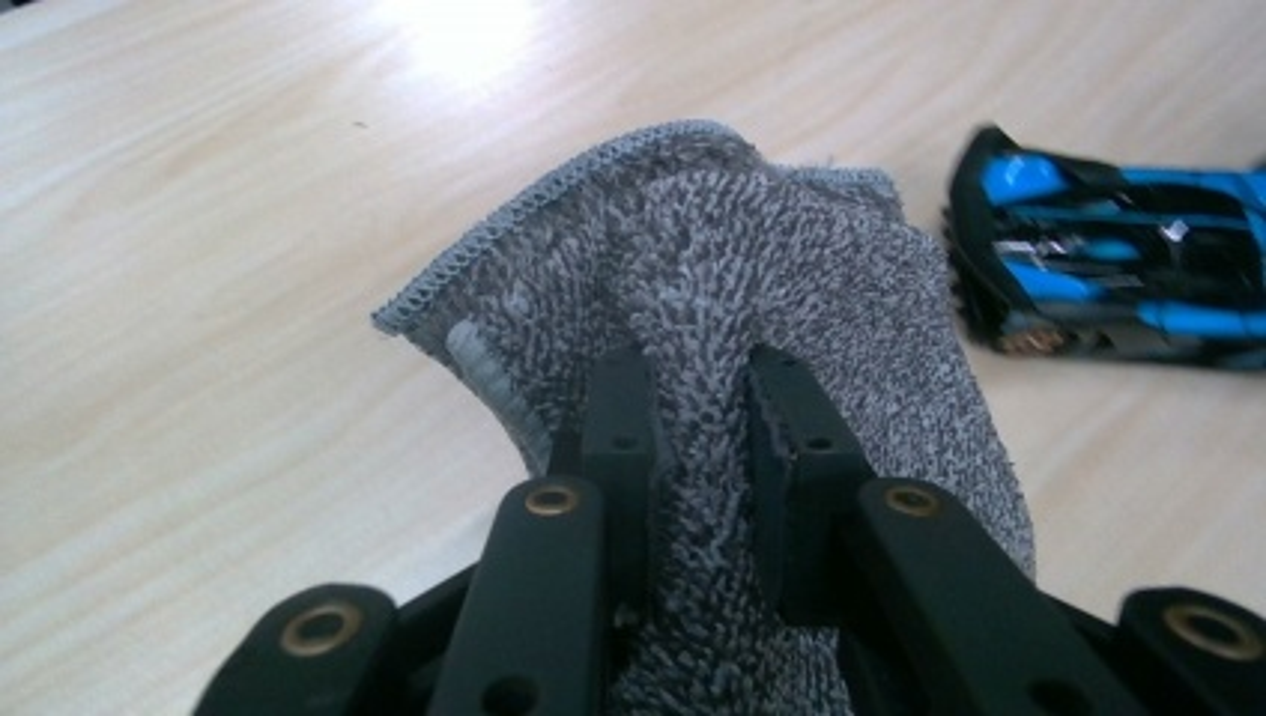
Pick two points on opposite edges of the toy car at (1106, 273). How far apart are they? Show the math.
True size ~ 6.1 cm
Opposite edges: (1102, 352), (1113, 167)
Size in the image = sqrt((1113 - 1102)**2 + (352 - 167)**2) = 185 px
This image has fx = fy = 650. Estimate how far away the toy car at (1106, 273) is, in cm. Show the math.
Distance from the camera = focal length * true size / size in the image = 650 * 6.1 / 185 = 21.4 cm
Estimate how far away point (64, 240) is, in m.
0.217
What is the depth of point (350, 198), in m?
0.227
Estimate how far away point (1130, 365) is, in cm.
21.3
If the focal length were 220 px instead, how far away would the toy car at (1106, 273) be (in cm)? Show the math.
Distance from the camera = focal length * true size / size in the image = 220 * 6.1 / 185 = 7.3 cm
